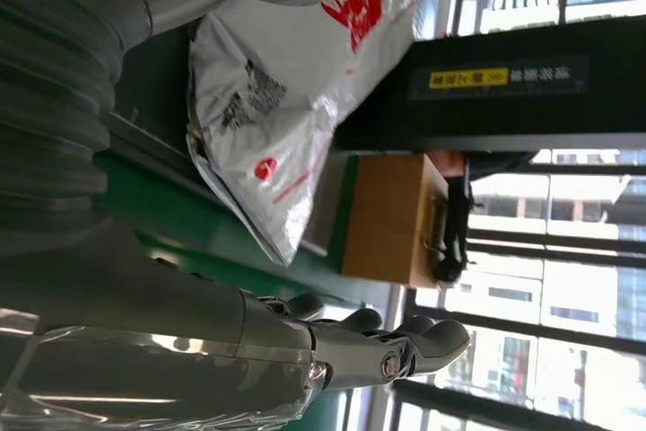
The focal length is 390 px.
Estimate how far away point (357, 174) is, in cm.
64.6
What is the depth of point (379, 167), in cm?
63.8
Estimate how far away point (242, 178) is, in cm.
30.0
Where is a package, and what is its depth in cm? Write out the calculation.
Position in the image: (274, 118)
Edge pixels: (190, 46), (337, 127)
Span in pixels = √((337 − 190)² + (127 − 46)²) = 168 px
True span ≈ 13.0 cm
Depth = focal length × true span / span in pixels = 390 × 13.0 / 168 = 30.2 cm
